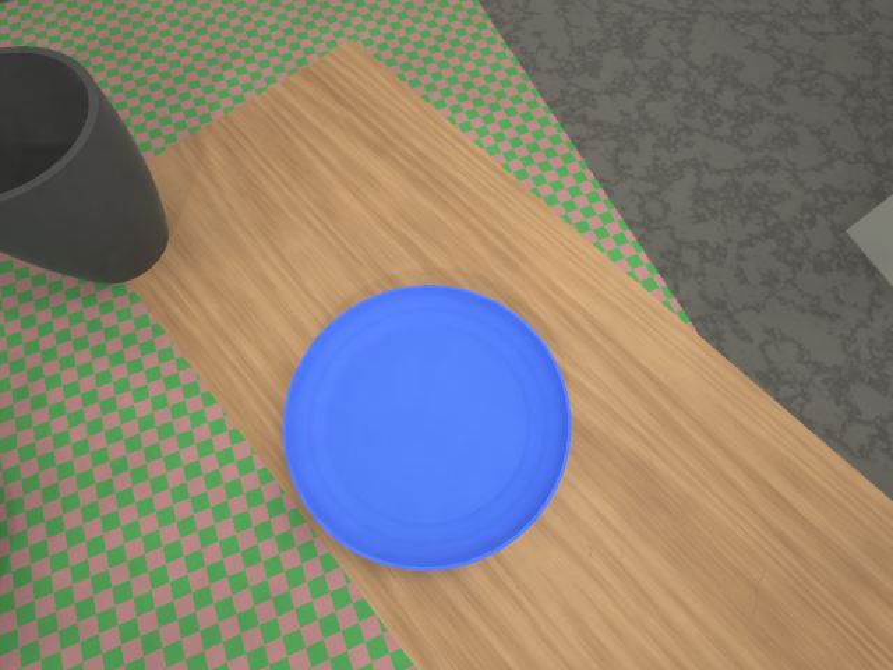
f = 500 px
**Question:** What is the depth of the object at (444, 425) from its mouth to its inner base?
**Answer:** Around 0.5 in

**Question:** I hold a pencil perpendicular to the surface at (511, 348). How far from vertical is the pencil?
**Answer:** Around 27°

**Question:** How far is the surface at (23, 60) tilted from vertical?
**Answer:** Around 2°

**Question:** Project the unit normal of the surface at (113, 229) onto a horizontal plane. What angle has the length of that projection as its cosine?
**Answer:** Around 9°

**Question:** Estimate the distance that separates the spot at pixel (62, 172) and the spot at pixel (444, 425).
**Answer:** Around 8.0 in

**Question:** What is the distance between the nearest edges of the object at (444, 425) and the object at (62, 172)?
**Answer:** Around 4.3 in

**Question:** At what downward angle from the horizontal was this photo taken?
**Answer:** Around 68°

